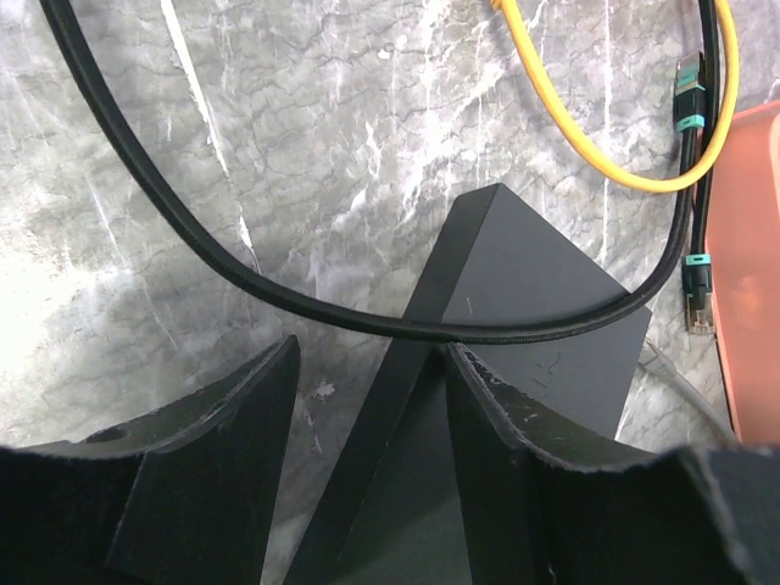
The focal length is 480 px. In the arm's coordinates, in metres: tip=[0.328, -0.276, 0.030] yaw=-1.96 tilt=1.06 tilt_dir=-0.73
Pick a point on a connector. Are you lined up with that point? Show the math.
Connector: at (697, 268)
Going straight down, the gripper lands at: (346, 350)
Error right in the image ≈ 0.196 m
Error up in the image ≈ 0.042 m
Image right, in the arm's axes = (cos(yaw), sin(yaw)) = (cos(-1.96), sin(-1.96)) = (-0.379, -0.925)
Image up, in the arm's axes = (-sin(yaw), cos(yaw)) = (0.925, -0.379)
Move = error right * image right + error up * image up = 0.196 * (-0.379, -0.925) + 0.042 * (0.925, -0.379) = (-0.035, -0.197) m
Goal = tip + move = (0.328, -0.276) + (-0.035, -0.197) = (0.293, -0.473) m
Length of the move = sqrt((-0.035)^2 + (-0.197)^2) = 0.200 m
Lined up (within 0.02 m)? 0.200 >= 0.02, so no
